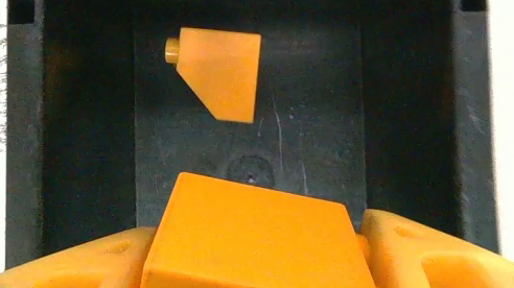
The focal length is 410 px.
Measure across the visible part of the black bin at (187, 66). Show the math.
Real span ≈ 11.7 cm
Endpoints: (8, 72), (487, 57)
Span in the image = √((487 - 8)² + (72 - 57)²) = 479 px
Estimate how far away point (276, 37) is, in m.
0.17
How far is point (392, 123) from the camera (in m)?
0.14
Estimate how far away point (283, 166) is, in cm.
17.2
